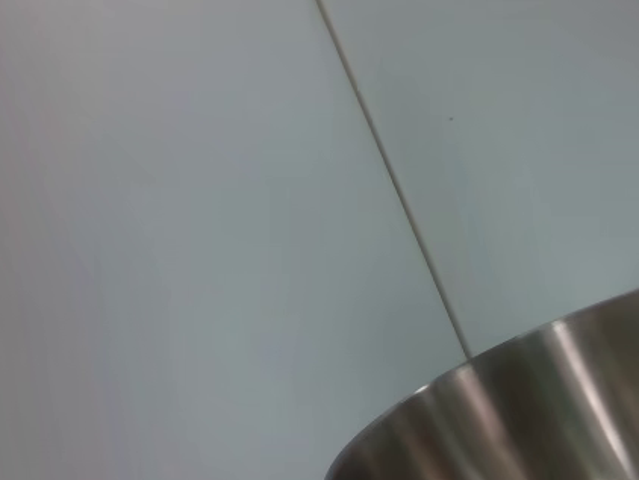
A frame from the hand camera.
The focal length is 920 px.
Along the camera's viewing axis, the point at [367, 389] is 26.6 in out.
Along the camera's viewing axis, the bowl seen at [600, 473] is 15.1 in out.
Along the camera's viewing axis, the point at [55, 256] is 22.6 in out.
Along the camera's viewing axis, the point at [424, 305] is 27.9 in out.
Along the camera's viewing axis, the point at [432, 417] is 15.2 in out.
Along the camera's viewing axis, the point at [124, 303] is 23.3 in out.
